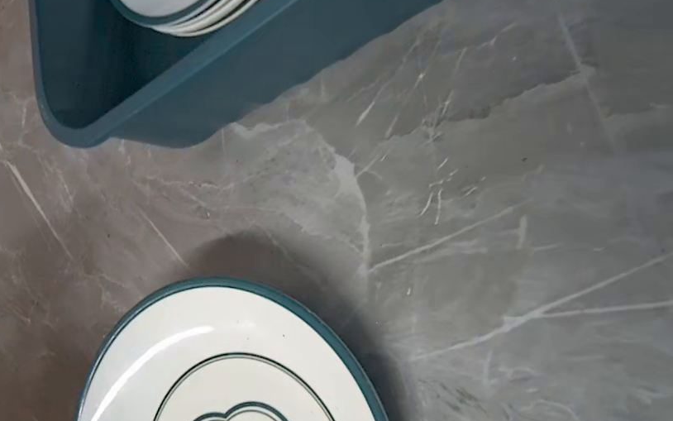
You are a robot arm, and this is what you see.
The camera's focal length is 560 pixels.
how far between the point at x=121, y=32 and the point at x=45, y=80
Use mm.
62
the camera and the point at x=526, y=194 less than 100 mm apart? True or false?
False
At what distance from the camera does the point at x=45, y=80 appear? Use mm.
276
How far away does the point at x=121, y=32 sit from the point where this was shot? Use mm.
324
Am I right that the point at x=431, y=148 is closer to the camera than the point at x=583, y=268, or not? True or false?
False
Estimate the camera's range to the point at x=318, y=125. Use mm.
265
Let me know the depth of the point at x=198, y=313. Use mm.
252
